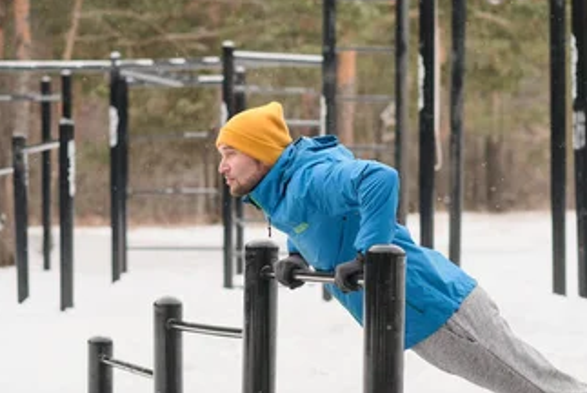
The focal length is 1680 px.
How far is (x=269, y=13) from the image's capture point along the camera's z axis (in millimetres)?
31977

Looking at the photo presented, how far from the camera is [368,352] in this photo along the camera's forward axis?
5494mm

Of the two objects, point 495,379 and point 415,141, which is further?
point 415,141

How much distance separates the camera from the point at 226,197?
16199 millimetres

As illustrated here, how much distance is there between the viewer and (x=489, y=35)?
29937mm

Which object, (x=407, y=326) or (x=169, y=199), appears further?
(x=169, y=199)

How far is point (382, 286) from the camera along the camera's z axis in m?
5.41

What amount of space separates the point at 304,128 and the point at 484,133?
9383 millimetres

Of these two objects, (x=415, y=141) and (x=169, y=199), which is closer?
(x=169, y=199)

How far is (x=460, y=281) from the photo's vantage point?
574 centimetres

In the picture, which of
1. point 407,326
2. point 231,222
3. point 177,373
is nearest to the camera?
point 407,326

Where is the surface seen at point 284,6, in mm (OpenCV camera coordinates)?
(-151, -3112, 27612)

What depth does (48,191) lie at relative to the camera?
20824 millimetres

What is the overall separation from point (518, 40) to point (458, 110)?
1455 cm

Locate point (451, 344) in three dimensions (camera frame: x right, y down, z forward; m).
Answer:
(0.53, 0.50, 5.67)

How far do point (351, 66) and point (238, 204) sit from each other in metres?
10.9

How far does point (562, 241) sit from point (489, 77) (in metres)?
17.6

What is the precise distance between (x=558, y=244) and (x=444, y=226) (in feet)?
69.5

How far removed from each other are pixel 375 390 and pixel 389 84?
39.3 metres

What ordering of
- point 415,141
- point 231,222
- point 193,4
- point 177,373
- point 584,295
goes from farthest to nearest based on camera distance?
point 415,141 → point 193,4 → point 231,222 → point 584,295 → point 177,373

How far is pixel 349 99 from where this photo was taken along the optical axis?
14640mm

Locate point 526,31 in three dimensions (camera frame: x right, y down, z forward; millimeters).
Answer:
(4068, -2875, 29615)

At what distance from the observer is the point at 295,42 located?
100 ft
